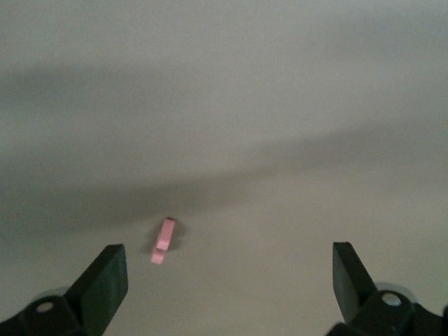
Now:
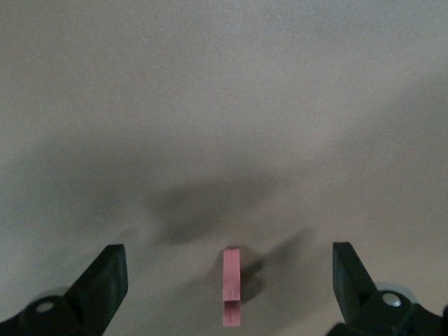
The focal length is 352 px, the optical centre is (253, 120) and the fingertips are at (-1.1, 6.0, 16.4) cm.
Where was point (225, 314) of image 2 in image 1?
[153, 255]
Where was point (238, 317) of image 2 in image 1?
[162, 257]
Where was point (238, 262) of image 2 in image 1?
[173, 226]
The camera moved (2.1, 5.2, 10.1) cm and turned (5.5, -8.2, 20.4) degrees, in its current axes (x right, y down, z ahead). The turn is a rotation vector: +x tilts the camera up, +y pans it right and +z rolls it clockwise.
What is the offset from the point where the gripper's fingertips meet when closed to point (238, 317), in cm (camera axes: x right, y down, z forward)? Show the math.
Same point in image 1: (162, 257)
Lens distortion: small
Without the rotation = (162, 257) rotated by (-5.5, 8.2, -20.4) degrees = (271, 310)
Shift in x = 271 − 238 = 33 px
Pixels from centre = 271 − 253 = 18 px
Depth = (focal length × move right − pixels from centre × move ahead) / shift = (352 × 2.1 − 18 × 10.1) / 33 = (739.2 − 181.8) / 33 = 557.4 / 33 = 16.9 cm
Right of the camera = (x − centre x) × depth / focal length = (238 − 253) × 16.9 / 352 = -0.7 cm
Down from the camera = (y − centre y) × depth / focal length = (317 − 120) × 16.9 / 352 = 9.5 cm
From the fingertips = (right, down, depth) − fingertips = (-0.7, 9.5, 16.9) − (-1.1, 6.0, 16.4) = (0.4, 3.5, 0.5) cm
Would the fingertips close on that exact spot? no
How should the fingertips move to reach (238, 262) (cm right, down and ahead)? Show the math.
Same point in image 1: (173, 226)
Lens distortion: small
Without the rotation = (173, 226) rotated by (-5.5, 8.2, -20.4) degrees = (270, 275)
Shift in x = 270 − 238 = 32 px
Pixels from centre = 270 − 253 = 17 px
Depth = (focal length × move right − pixels from centre × move ahead) / shift = (352 × 2.1 − 17 × 10.1) / 32 = (739.2 − 171.7) / 32 = 567.5 / 32 = 17.7 cm
Right of the camera = (x − centre x) × depth / focal length = (238 − 253) × 17.7 / 352 = -0.8 cm
Down from the camera = (y − centre y) × depth / focal length = (262 − 120) × 17.7 / 352 = 7.1 cm
From the fingertips = (right, down, depth) − fingertips = (-0.8, 7.1, 17.7) − (-1.1, 6.0, 16.4) = (0.3, 1.1, 1.3) cm
Would the fingertips close on that exact spot? maybe
